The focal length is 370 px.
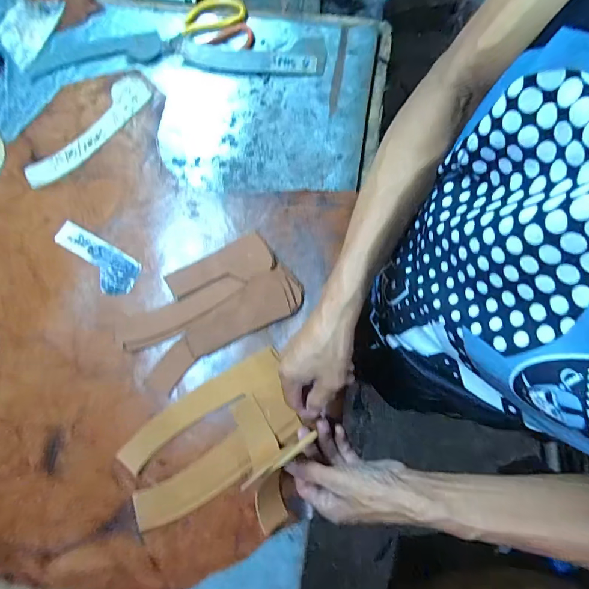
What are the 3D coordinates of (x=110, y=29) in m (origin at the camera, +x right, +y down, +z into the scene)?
(-0.277, -0.399, 0.556)

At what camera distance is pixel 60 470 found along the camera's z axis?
436 mm

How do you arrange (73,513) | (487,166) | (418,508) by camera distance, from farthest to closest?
(73,513), (418,508), (487,166)

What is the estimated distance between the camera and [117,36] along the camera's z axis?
552 mm

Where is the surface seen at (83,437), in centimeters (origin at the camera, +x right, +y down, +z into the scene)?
(-25.3, 17.1, 44.2)

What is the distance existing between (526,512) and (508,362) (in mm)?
166

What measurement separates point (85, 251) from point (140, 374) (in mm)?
178

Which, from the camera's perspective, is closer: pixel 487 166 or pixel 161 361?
pixel 487 166

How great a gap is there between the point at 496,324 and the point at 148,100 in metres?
0.527

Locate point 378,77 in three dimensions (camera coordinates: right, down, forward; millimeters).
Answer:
(119, -308, 526)

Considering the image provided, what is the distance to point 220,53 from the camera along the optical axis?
0.530 metres

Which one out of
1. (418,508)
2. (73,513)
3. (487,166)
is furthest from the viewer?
(73,513)

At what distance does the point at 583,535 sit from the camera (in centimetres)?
29.7

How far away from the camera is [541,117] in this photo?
0.219m

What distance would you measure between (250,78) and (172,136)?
0.451 ft

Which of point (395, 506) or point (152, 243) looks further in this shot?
point (152, 243)

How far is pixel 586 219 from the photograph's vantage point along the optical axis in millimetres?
187

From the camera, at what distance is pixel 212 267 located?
471mm

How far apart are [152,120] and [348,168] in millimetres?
283

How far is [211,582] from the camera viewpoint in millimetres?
412

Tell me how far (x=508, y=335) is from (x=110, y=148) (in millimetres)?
526

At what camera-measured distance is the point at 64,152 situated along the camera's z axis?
1.661 feet

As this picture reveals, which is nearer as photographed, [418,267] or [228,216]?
[418,267]
